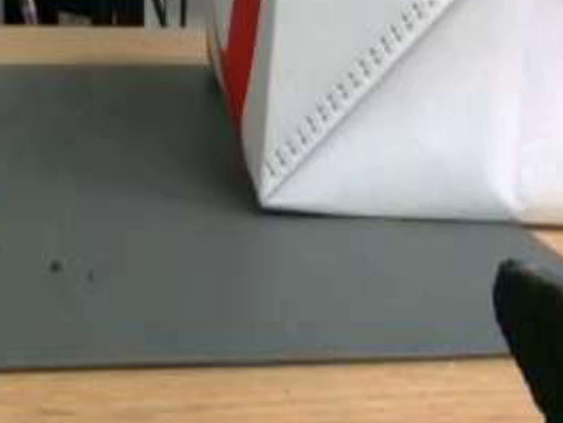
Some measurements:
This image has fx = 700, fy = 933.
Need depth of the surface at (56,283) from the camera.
19.5 centimetres

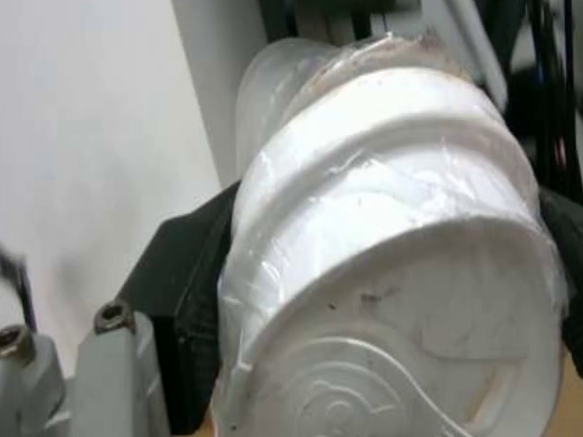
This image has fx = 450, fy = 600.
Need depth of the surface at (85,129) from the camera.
73.4 centimetres

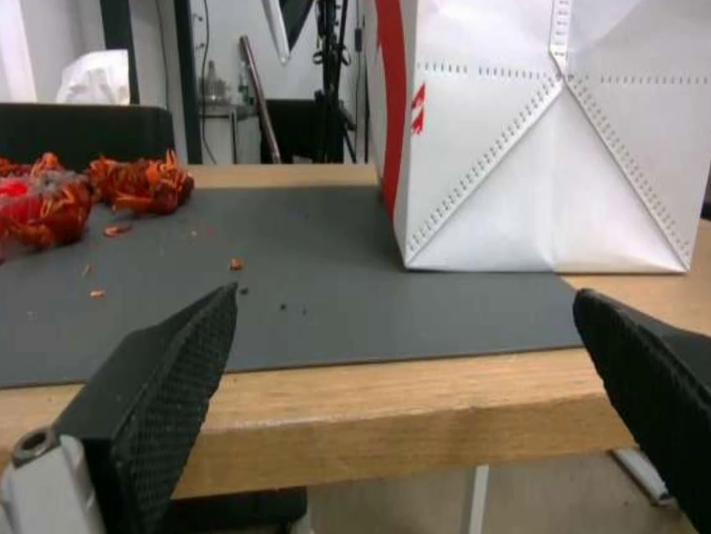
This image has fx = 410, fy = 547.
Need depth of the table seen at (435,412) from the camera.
13.7 centimetres

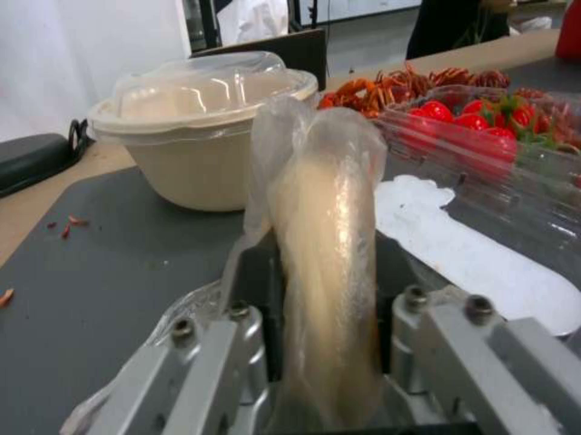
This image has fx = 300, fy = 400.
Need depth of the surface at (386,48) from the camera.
273.3 centimetres

